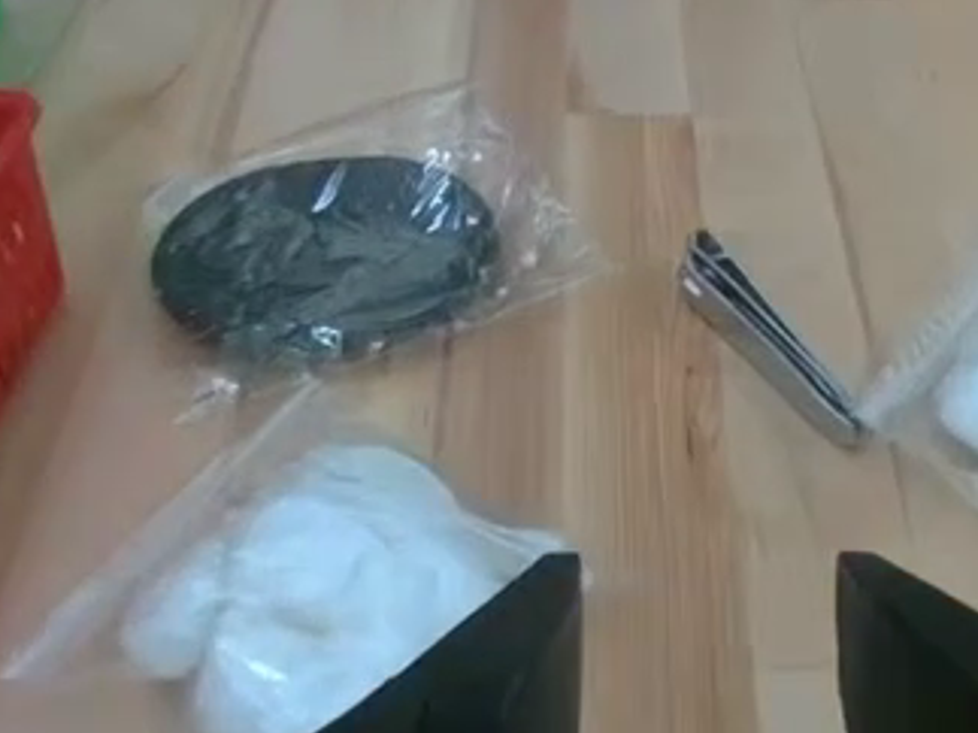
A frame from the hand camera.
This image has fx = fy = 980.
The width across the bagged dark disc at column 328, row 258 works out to 10.0 centimetres.
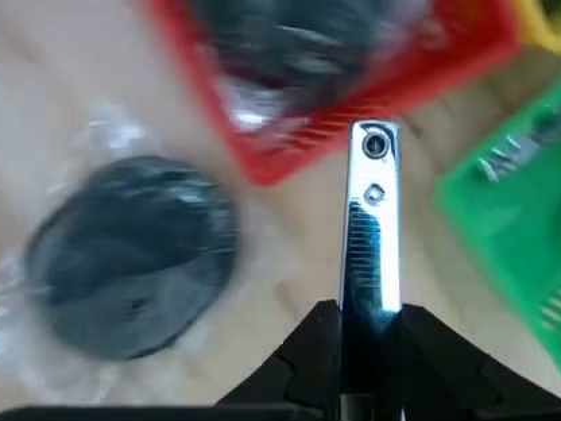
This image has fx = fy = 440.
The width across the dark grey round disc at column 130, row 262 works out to 9.7 centimetres.
